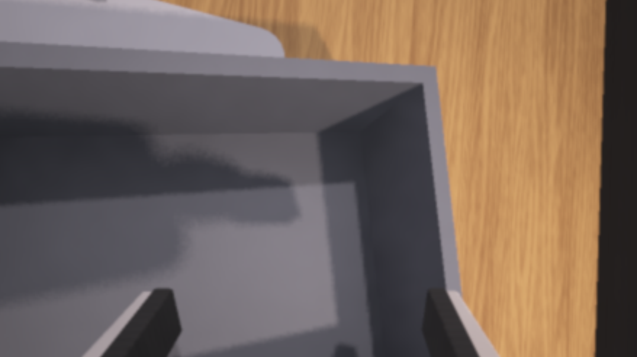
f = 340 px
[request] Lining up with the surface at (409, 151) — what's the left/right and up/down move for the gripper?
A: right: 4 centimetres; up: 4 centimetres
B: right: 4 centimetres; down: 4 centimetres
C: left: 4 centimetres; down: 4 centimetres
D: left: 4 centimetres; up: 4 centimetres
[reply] A
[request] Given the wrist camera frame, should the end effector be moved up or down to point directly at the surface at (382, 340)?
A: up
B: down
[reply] B
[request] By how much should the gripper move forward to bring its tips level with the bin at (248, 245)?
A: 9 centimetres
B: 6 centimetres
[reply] B
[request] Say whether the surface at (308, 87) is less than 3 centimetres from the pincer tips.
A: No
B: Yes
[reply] A
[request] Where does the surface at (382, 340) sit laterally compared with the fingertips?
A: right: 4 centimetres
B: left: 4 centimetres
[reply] A
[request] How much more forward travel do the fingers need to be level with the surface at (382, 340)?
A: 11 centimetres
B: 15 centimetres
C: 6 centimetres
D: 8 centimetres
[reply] C
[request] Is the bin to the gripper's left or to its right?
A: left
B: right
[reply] A
